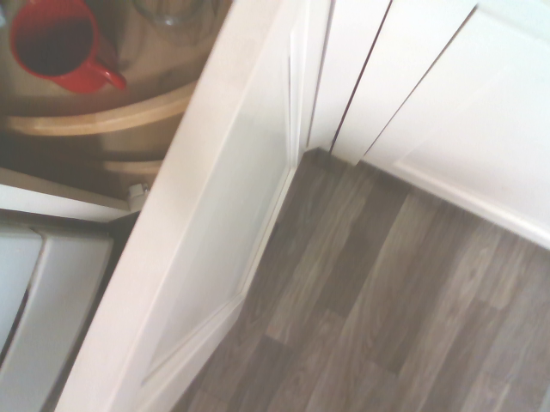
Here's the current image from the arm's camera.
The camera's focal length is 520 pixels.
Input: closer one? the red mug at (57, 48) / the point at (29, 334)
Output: Going with the red mug at (57, 48).
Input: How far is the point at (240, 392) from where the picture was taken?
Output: I'd estimate 0.973 m.
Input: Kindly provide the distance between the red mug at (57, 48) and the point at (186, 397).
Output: I'd say 0.676 m.
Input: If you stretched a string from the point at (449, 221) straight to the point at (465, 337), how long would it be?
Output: Approximately 0.216 m.
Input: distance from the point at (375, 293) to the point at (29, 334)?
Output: Close to 0.581 m.
